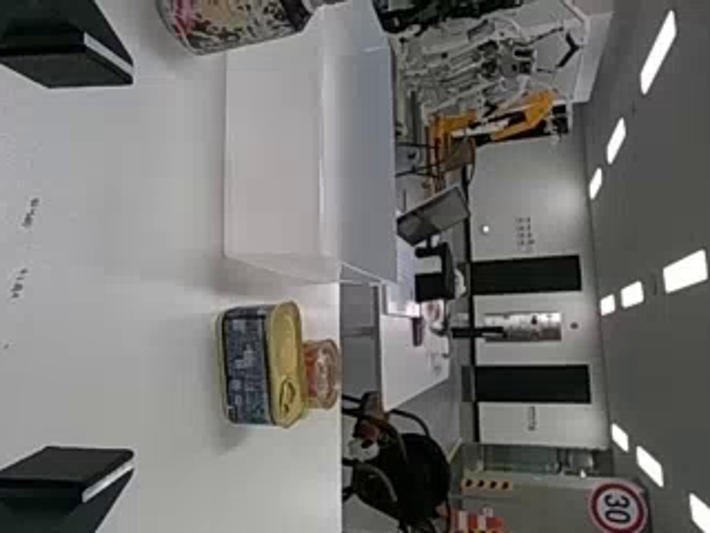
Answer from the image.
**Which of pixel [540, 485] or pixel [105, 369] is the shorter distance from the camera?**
Pixel [105, 369] is nearer the lens.

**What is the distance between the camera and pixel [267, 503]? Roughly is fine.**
Around 48 cm.

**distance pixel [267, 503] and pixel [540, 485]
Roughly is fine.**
I'd say 824 cm.

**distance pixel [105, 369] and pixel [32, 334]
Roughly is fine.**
About 5 cm apart.

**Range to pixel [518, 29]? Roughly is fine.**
Looks like 393 cm.

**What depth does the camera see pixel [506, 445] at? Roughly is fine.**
I'd say 791 cm.

